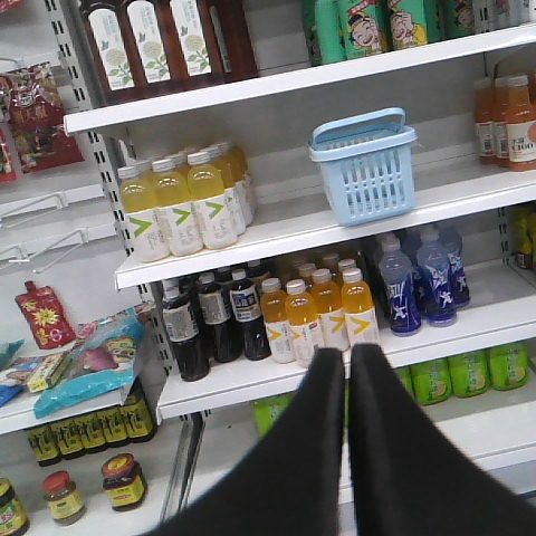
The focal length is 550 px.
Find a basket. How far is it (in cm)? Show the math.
Location: (361, 153)
Endpoints: (323, 178), (410, 156)
Span in pixels = √((410 - 323)² + (178 - 156)²) = 90 px
Real span ≈ 16.7 cm
Distance from the camera = focal length × real span / span in pixels = 550 × 16.7 / 90 = 102.1 cm
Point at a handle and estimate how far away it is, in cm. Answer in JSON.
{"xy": [369, 117], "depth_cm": 99.1}
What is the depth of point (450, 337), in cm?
118.9
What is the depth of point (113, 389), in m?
1.117
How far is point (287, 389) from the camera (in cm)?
116.5
